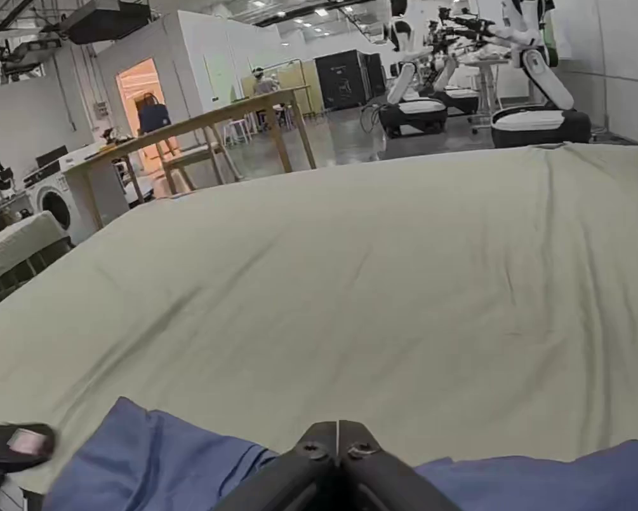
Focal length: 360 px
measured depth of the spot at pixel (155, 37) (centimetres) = 601.3
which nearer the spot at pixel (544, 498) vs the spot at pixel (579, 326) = spot at pixel (544, 498)
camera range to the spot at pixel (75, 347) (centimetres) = 48.1
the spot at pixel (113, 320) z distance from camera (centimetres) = 52.6
